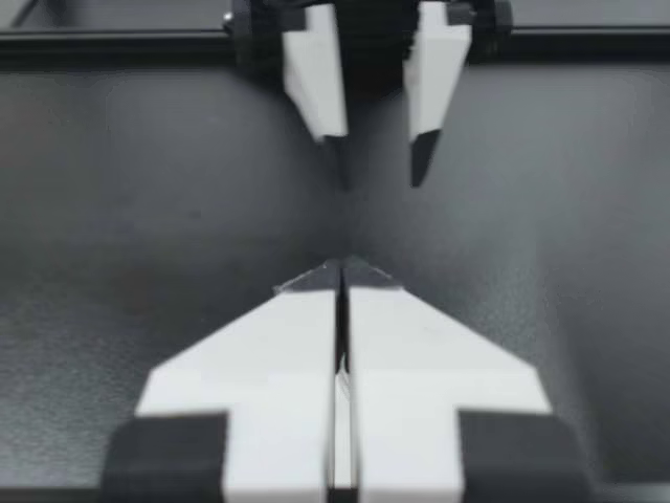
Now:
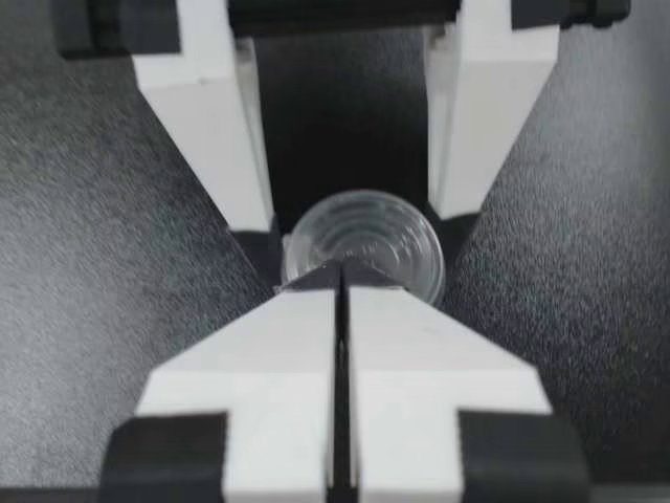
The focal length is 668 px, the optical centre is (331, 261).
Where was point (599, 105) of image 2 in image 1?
[528, 292]
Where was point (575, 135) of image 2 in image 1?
[514, 308]
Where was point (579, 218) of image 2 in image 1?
[518, 352]
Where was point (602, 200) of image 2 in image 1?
[532, 342]
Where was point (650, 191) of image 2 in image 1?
[561, 338]
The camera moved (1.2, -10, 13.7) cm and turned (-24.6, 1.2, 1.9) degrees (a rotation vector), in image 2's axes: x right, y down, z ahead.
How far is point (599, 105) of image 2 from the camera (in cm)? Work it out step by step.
Same point in image 1: (528, 292)
Lens distortion: small
Corrected for the turn = (528, 292) rotated by (24.6, -1.2, -1.9) degrees = (524, -14)
Disparity in y = -14 − 105 = -119 px
Pixels from centre = -14 − 261 = -275 px
Depth = (focal length × move down − pixels from centre × move ahead) ÷ disparity = (668 × (-10) − (-275) × 13.7) ÷ (-119) = (-6680 − (-3767.5)) ÷ (-119) = -2912.5 ÷ (-119) = 24.5 cm
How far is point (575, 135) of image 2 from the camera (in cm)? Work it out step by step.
Same point in image 1: (514, 308)
Lens distortion: small
Corrected for the turn = (514, 308) rotated by (24.6, -1.2, -1.9) degrees = (507, 4)
Disparity in y = 4 − 135 = -131 px
Pixels from centre = 4 − 261 = -257 px
Depth = (focal length × move down − pixels from centre × move ahead) ÷ disparity = (668 × (-10) − (-257) × 13.7) ÷ (-131) = (-6680 − (-3520.9)) ÷ (-131) = -3159.1 ÷ (-131) = 24.1 cm
